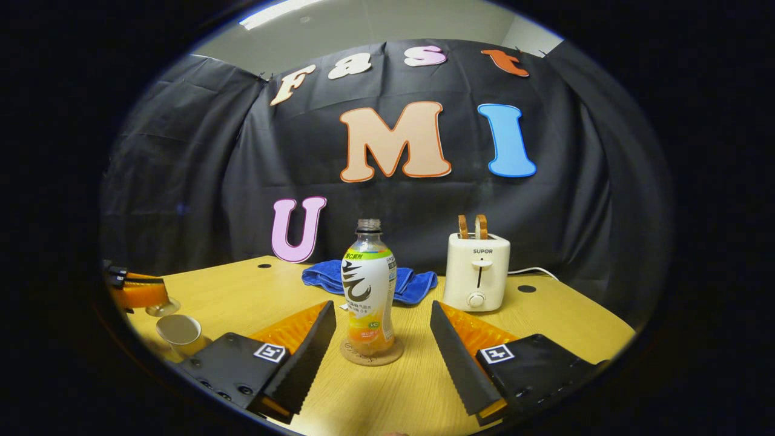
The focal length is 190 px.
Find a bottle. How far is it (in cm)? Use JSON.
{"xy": [369, 288], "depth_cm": 19.3}
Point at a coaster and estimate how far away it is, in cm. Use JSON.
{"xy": [370, 353], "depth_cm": 20.4}
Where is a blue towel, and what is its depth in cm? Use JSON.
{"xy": [405, 281], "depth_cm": 47.5}
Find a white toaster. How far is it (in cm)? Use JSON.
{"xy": [477, 272], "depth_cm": 32.7}
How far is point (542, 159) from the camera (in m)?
0.463
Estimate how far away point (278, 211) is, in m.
0.785
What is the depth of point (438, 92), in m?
0.534
